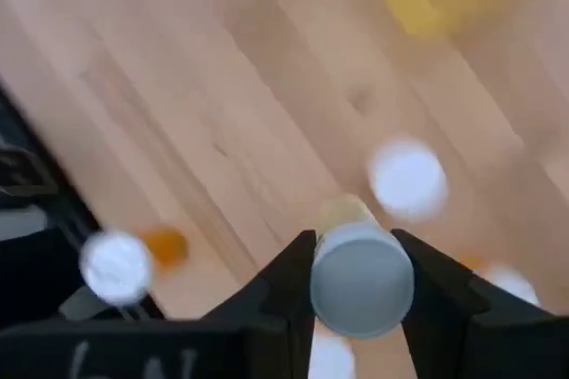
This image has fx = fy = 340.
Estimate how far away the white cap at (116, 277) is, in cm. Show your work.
Physical span ≈ 4.9 cm
Opposite edges: (116, 231), (116, 305)
Apparent span = 305 - 231 = 74 px
Distance = focal length * physical span / apparent span = 340 * 4.9 / 74 = 22.5 cm
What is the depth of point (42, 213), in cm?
28.1
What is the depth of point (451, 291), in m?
0.068
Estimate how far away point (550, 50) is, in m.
0.270
